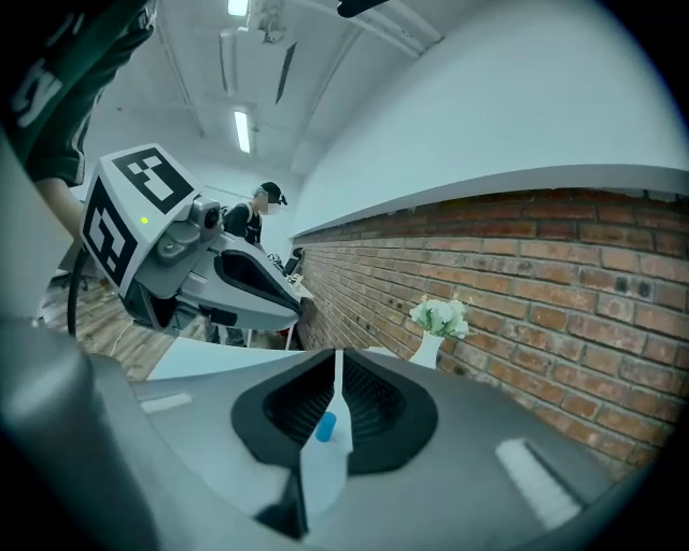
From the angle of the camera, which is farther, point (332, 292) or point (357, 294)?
point (332, 292)

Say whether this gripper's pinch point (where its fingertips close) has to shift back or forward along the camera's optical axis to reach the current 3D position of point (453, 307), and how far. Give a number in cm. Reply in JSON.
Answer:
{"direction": "forward", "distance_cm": 26.9}

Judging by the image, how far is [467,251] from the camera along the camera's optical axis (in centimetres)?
47.7

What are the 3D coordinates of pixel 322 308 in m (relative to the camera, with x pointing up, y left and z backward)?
(-0.324, 0.176, -1.475)

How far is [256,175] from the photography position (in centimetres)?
329.9

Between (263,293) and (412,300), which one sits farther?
(412,300)

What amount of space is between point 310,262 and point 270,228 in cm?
214.7

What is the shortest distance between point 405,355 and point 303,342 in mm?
1427

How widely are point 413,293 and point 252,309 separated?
65.3 cm

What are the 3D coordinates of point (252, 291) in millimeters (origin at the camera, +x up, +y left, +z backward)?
(-15, 73, -124)

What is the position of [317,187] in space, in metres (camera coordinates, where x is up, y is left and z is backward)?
(1.200, 0.346, -2.146)

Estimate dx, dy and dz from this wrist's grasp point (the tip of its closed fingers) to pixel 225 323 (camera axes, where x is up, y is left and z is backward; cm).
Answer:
(1.3, 8.4, -0.4)

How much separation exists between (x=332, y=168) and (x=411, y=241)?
4.995 ft

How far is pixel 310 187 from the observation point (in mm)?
2656

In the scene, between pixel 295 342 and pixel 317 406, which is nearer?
pixel 317 406

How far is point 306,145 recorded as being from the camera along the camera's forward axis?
2545 mm

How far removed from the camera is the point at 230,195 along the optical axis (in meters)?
3.105

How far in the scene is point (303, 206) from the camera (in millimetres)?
2881

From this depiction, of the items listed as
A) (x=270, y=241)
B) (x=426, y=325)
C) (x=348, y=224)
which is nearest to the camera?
(x=426, y=325)

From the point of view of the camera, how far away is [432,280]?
0.585 meters

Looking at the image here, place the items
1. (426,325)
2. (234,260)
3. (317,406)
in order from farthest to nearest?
(426,325) > (234,260) > (317,406)

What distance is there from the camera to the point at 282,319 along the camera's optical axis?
133mm

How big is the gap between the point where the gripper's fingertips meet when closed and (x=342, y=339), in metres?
1.029

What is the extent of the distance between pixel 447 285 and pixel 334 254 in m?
1.073

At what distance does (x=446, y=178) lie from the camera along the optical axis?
443 mm

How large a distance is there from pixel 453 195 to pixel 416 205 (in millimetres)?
190

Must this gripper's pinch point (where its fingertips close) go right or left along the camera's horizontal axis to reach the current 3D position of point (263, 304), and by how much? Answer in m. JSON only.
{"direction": "left", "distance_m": 0.057}
